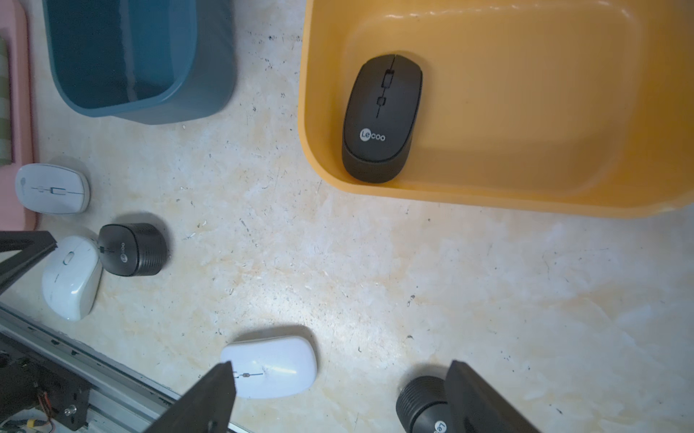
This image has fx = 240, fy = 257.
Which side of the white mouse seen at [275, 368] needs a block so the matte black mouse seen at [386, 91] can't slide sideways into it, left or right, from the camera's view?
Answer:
right
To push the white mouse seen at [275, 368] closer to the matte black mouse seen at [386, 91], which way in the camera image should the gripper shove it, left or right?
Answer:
right
